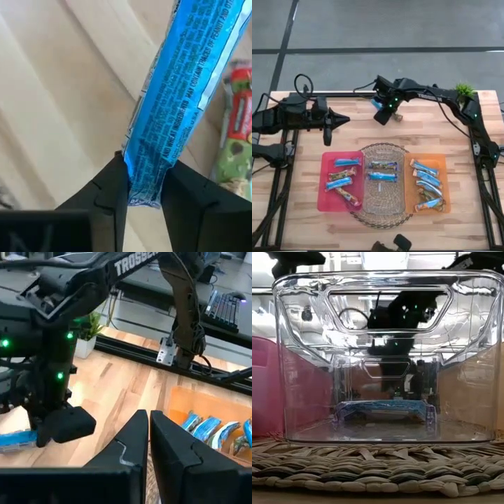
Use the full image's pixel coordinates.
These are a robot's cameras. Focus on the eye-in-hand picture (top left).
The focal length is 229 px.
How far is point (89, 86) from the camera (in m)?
0.172
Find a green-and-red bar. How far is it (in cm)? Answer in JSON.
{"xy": [246, 129], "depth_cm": 13.5}
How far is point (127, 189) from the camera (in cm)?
9.1
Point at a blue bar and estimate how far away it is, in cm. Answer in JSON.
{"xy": [190, 84], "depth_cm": 8.2}
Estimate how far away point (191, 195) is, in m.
0.067
